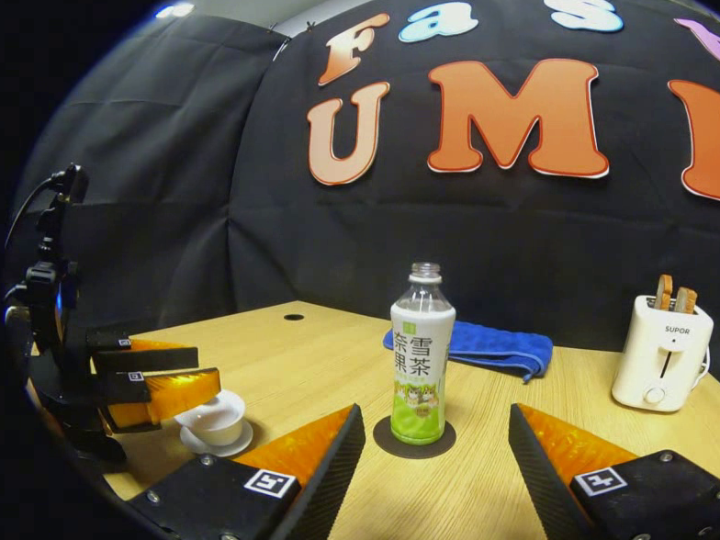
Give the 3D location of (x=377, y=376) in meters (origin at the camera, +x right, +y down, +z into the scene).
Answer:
(0.019, 0.164, 0.377)

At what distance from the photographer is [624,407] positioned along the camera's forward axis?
0.198 metres

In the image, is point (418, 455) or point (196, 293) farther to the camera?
point (196, 293)

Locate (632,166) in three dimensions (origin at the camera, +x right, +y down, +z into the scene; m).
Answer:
(0.375, -0.185, 0.257)

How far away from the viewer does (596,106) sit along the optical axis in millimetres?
268

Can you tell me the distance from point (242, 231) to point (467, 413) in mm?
798

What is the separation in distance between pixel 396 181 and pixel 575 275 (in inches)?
14.78

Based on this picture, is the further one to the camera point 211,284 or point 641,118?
point 211,284

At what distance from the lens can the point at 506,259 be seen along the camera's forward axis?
42.6cm

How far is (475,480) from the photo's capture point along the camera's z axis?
16.3cm

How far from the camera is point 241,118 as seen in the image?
2.655 feet

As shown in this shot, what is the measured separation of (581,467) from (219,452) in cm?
26.5

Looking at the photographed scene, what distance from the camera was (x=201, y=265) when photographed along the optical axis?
0.841m

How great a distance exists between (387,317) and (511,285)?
0.284 m

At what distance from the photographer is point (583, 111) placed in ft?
0.932

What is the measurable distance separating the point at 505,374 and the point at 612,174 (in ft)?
1.236

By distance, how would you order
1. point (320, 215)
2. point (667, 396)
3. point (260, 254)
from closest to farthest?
point (667, 396) < point (320, 215) < point (260, 254)

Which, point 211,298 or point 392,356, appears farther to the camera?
point 211,298

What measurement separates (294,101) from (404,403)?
877 mm

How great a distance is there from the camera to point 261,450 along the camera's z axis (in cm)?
9.5

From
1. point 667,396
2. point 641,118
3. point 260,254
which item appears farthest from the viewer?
point 260,254

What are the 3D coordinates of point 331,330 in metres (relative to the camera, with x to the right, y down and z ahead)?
(-0.060, 0.135, 0.577)

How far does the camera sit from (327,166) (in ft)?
2.144
